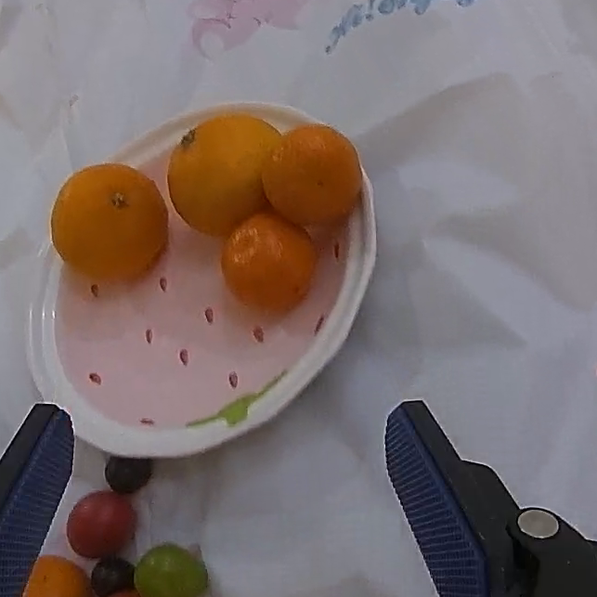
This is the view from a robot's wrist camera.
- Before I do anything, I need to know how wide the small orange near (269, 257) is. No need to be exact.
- 0.04 metres
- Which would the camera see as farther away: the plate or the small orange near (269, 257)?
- the plate
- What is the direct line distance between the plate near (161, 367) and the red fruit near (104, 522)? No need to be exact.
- 0.08 metres
